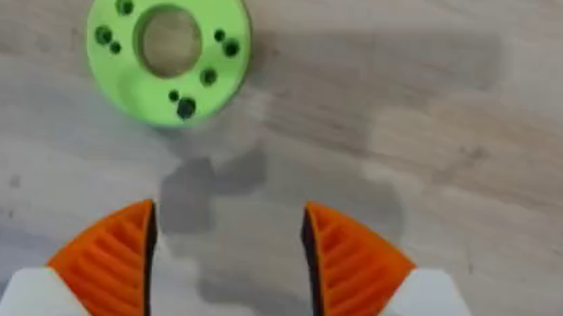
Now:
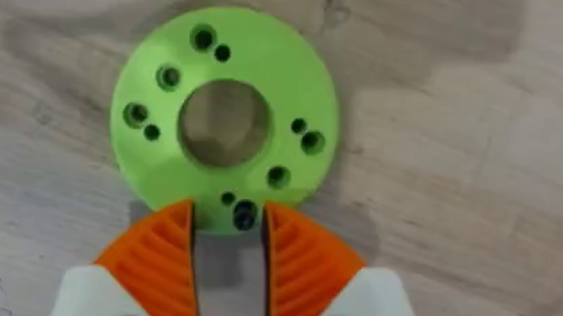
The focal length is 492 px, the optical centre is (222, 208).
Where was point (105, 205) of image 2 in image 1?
[92, 112]
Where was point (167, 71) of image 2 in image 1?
[123, 1]
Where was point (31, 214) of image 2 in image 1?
[39, 124]
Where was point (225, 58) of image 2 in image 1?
out of view
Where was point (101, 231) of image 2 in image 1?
[90, 134]
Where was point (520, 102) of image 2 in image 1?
[395, 6]
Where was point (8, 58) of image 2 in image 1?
[16, 7]
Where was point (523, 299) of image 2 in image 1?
[425, 165]
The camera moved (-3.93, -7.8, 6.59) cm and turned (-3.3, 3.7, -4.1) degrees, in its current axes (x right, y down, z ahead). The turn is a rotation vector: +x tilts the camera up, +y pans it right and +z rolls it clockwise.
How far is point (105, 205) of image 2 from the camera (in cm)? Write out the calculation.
In image 1: (92, 112)
Lens distortion: small
With the camera's turn undone = (92, 112) rotated by (3.3, -3.7, 4.1) degrees = (64, 70)
Disparity in y = 70 - 205 = -135 px
Pixels from centre = 70 - 208 = -138 px
Depth = (focal length × move down - pixels from centre × move ahead) / disparity = (492 × (-7.8) - (-138) × 6.59) / (-135) = (-3837.6 - (-909.42)) / (-135) = -2928.18 / (-135) = 21.7 cm
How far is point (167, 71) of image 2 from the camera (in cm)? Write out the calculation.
In image 1: (123, 1)
Lens distortion: small
With the camera's turn undone = (123, 1) rotated by (3.3, -3.7, 4.1) degrees = (103, -45)
Disparity in y = -45 - 71 = -116 px
Pixels from centre = -45 - 208 = -253 px
Depth = (focal length × move down - pixels from centre × move ahead) / disparity = (492 × (-7.8) - (-253) × 6.59) / (-116) = (-3837.6 - (-1667.27)) / (-116) = -2170.33 / (-116) = 18.7 cm
